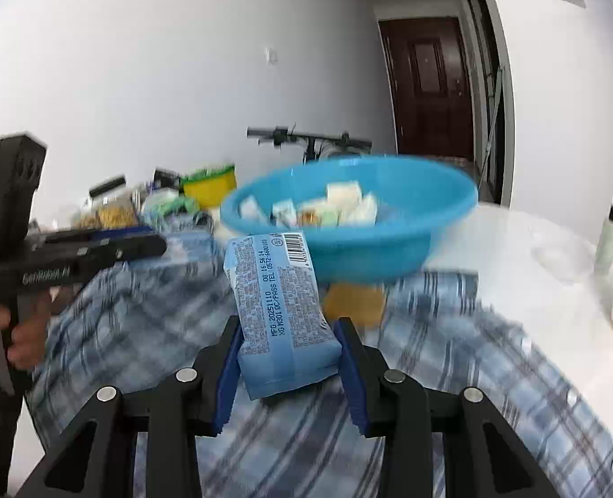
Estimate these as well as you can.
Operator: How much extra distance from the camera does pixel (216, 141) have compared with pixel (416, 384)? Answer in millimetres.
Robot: Approximately 982 mm.
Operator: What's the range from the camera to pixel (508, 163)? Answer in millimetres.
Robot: Approximately 1236 mm.
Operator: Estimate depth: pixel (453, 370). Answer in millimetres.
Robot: Approximately 191 mm.
